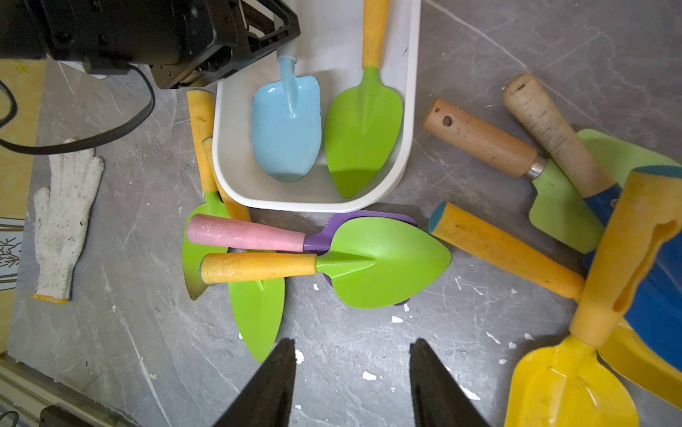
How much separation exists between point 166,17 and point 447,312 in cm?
26.0

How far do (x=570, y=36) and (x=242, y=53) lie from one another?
0.242m

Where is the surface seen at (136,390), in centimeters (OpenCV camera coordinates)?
(-26.5, 20.8, 30.3)

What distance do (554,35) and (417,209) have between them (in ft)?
0.533

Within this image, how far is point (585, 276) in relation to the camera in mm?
168

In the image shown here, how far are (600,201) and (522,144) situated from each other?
5.7 cm

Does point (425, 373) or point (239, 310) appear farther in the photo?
point (239, 310)

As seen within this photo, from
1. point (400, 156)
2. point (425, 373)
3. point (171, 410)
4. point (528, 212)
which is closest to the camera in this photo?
point (425, 373)

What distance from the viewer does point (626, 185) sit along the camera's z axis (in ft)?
0.429

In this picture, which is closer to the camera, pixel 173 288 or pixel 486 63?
pixel 486 63

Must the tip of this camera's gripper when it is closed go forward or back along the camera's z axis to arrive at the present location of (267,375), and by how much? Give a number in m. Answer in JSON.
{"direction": "back", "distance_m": 0.022}

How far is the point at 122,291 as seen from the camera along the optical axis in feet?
1.062

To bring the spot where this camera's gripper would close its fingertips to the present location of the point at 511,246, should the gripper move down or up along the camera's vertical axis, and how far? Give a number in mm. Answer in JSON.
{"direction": "up", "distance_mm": 31}

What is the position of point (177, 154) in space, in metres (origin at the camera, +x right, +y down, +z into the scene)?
(-0.217, -0.072, 0.309)

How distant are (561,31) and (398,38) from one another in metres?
0.124

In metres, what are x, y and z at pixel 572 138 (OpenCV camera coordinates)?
(0.151, -0.047, 0.159)

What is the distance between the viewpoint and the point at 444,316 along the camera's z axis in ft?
0.642

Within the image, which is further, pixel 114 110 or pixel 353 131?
pixel 114 110

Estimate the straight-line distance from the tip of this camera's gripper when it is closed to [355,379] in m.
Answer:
0.148

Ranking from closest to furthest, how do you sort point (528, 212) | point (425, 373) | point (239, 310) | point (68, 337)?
1. point (425, 373)
2. point (528, 212)
3. point (239, 310)
4. point (68, 337)

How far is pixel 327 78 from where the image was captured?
0.801 feet

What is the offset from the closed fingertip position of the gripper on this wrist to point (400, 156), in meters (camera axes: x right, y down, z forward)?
(0.034, -0.084, 0.056)

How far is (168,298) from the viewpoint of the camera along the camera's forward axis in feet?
0.970

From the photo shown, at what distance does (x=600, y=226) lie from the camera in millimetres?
162

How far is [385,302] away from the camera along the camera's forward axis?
0.195 metres

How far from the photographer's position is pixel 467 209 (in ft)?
0.642

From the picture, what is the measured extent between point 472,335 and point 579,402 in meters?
0.072
